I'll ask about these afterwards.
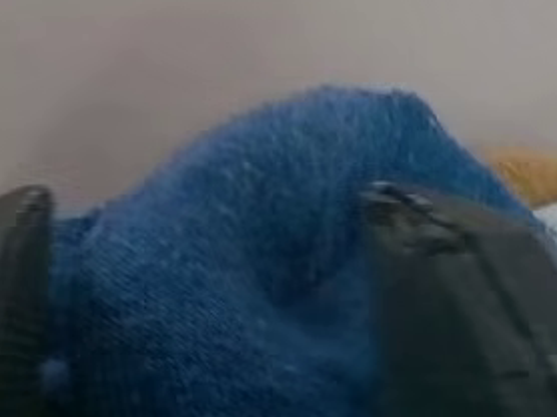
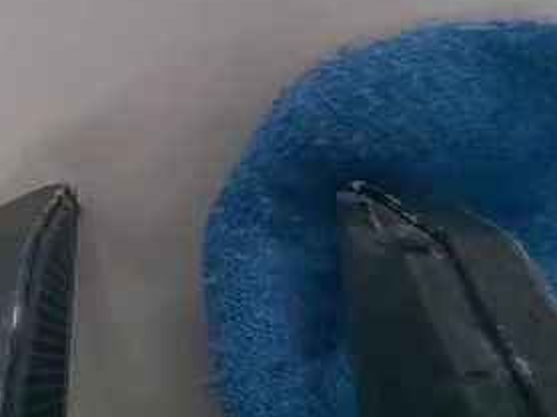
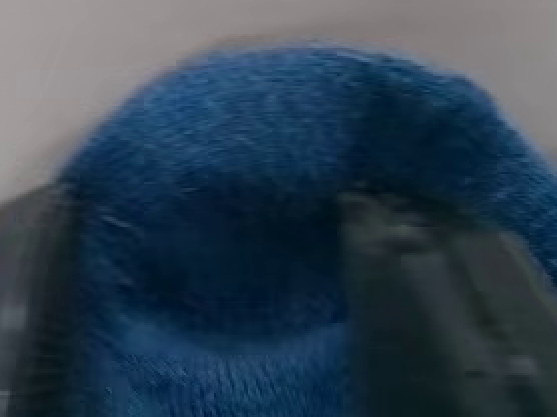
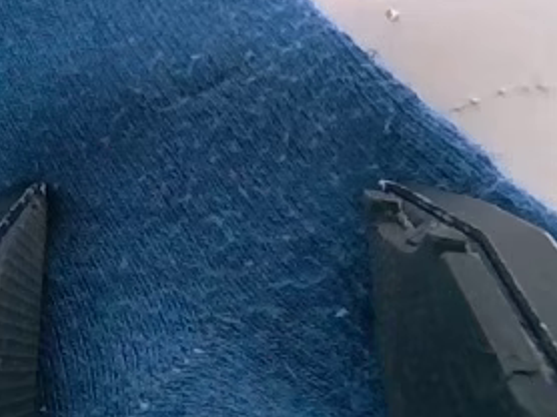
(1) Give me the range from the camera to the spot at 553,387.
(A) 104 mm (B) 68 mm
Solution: (B)
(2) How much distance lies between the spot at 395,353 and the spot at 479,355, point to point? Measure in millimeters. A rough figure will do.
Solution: 17 mm
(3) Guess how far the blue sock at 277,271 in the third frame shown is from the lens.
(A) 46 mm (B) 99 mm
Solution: (B)
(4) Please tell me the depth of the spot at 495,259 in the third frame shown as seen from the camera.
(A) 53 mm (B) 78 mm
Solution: (B)
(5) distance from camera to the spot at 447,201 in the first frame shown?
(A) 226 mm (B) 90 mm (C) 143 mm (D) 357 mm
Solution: (B)
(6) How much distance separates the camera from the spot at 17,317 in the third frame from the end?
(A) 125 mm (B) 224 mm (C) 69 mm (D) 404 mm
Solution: (C)
